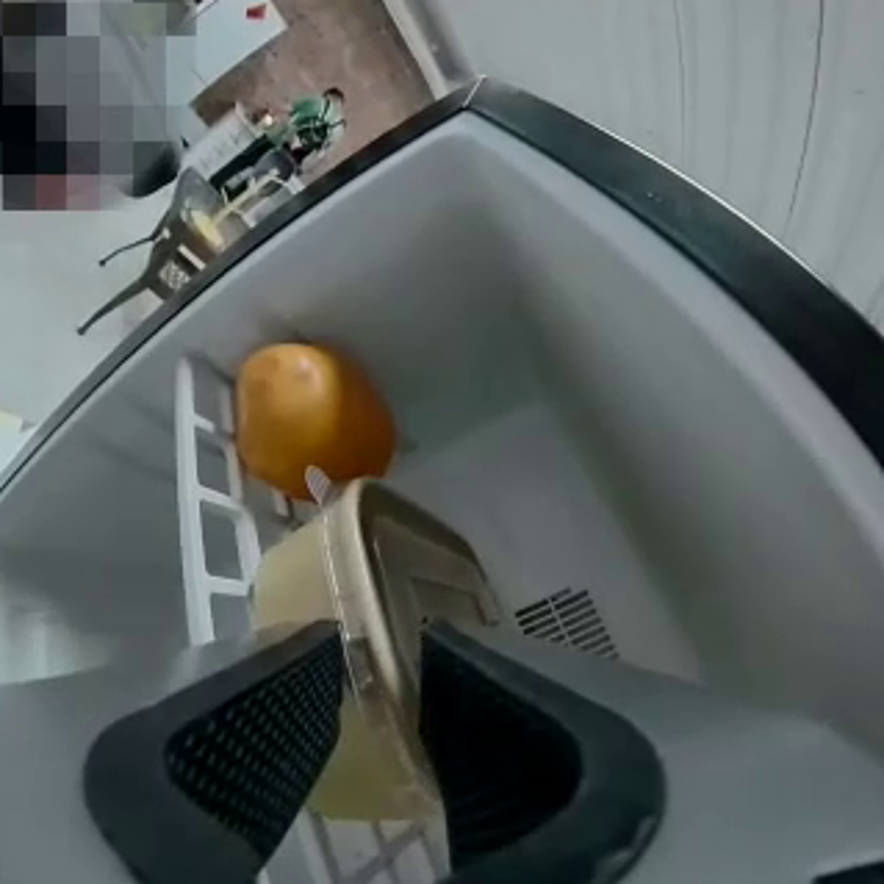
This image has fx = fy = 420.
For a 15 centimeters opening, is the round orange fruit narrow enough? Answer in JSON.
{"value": true}

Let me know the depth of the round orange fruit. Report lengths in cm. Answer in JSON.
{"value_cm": 16.1}

